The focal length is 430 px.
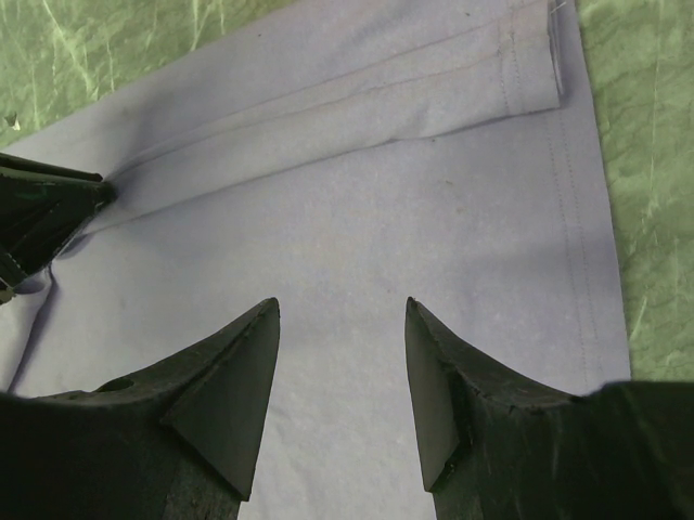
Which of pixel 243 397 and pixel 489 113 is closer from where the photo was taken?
pixel 243 397

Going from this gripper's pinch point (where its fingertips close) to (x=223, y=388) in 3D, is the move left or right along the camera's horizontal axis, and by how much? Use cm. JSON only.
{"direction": "left", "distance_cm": 2.3}

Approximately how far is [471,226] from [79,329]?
1.077 feet

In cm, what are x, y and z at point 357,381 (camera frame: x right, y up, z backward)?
(0.1, -7.5, -25.7)

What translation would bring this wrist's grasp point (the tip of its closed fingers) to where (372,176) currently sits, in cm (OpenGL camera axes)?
(1.5, 6.3, -8.1)

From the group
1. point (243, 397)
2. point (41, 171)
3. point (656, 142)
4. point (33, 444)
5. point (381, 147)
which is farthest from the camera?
point (41, 171)

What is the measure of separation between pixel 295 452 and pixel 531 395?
9.92 inches

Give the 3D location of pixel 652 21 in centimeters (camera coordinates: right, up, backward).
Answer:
(12.1, 9.7, -17.2)

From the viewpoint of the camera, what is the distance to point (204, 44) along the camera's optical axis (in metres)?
0.257

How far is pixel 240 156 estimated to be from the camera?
0.260m

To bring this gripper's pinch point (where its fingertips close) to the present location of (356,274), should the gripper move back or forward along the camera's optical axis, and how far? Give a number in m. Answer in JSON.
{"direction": "forward", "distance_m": 0.095}

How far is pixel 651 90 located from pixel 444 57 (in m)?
0.090

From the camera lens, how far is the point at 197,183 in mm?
277

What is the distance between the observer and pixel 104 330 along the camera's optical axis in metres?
0.340

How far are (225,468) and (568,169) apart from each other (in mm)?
182

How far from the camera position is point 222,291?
285 mm

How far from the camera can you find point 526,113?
19.5 centimetres

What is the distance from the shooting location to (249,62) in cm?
24.6

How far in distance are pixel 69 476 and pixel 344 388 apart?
8.73 inches

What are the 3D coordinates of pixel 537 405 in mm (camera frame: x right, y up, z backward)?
(18, -15, -42)

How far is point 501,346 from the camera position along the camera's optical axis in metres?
0.220

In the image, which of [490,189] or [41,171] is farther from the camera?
[41,171]

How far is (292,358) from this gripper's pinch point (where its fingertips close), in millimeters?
136

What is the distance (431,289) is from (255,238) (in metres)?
0.114

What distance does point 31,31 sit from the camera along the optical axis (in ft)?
1.027

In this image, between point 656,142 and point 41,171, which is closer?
point 656,142

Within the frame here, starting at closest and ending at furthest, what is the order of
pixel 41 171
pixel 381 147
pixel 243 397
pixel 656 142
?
pixel 243 397 < pixel 656 142 < pixel 381 147 < pixel 41 171
